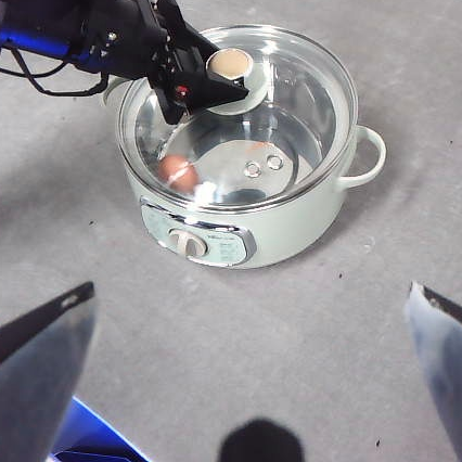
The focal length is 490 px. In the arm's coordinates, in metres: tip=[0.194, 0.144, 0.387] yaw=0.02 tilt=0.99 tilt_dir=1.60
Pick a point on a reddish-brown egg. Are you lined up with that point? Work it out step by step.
Reddish-brown egg: at (178, 171)
Spot straight below the gripper: below the picture
Offset right in the picture: about -0.085 m
Offset up in the picture: about 0.286 m
Picture right, in the arm's axes = (cos(yaw), sin(yaw)) = (cos(0.02), sin(0.02)) = (1.000, 0.020)
Picture up, in the arm's axes = (-sin(yaw), cos(yaw)) = (-0.020, 1.000)
Move = offset right * picture right + offset up * picture up = -0.085 * (1.000, 0.020) + 0.286 * (-0.020, 1.000) = (-0.091, 0.284) m
Goal = tip + move = (0.194, 0.144) + (-0.091, 0.284) = (0.103, 0.428) m
Length of the move = sqrt((-0.091)^2 + 0.284^2) = 0.298 m
Lined up (within 0.02 m)? 0.298 >= 0.02, so no
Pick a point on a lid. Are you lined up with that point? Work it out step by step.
Lid: at (305, 120)
Spot straight below the gripper: below the picture
Offset right in the picture: about 0.058 m
Offset up in the picture: about 0.341 m
Picture right, in the arm's axes = (cos(yaw), sin(yaw)) = (cos(0.02), sin(0.02)) = (1.000, 0.020)
Picture up, in the arm's axes = (-sin(yaw), cos(yaw)) = (-0.020, 1.000)
Move = offset right * picture right + offset up * picture up = 0.058 * (1.000, 0.020) + 0.341 * (-0.020, 1.000) = (0.051, 0.342) m
Goal = tip + move = (0.194, 0.144) + (0.051, 0.342) = (0.245, 0.486) m
Length of the move = sqrt(0.051^2 + 0.342^2) = 0.346 m
Lined up (within 0.02 m)? 0.346 >= 0.02, so no
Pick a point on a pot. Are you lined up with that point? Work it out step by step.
Pot: at (272, 232)
Spot straight below the gripper: below the picture
Offset right in the picture: about 0.018 m
Offset up in the picture: about 0.188 m
Picture right, in the arm's axes = (cos(yaw), sin(yaw)) = (cos(0.02), sin(0.02)) = (1.000, 0.020)
Picture up, in the arm's axes = (-sin(yaw), cos(yaw)) = (-0.020, 1.000)
Move = offset right * picture right + offset up * picture up = 0.018 * (1.000, 0.020) + 0.188 * (-0.020, 1.000) = (0.014, 0.188) m
Goal = tip + move = (0.194, 0.144) + (0.014, 0.188) = (0.208, 0.332) m
Length of the move = sqrt(0.014^2 + 0.188^2) = 0.189 m
Lined up (within 0.02 m)? 0.189 >= 0.02, so no
